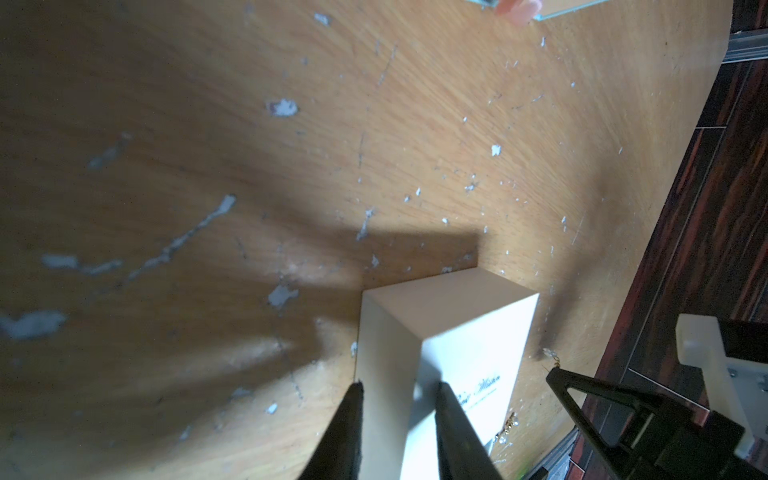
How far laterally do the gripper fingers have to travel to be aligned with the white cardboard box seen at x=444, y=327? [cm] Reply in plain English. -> The arm's lateral step to align the jaws with the white cardboard box seen at x=444, y=327 is 1.8 cm right.
